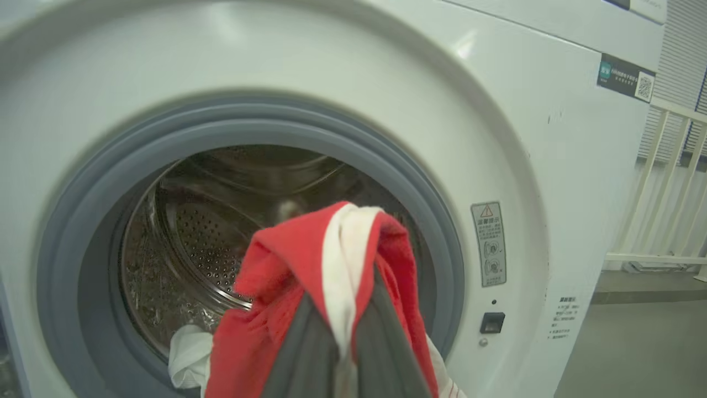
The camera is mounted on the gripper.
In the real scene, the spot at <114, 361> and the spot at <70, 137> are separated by 198 millimeters, point to point.
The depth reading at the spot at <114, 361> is 218 millimeters.
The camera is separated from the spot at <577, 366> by 782 millimeters.
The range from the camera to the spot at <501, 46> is 165 millimeters.
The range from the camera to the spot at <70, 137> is 139 millimeters.
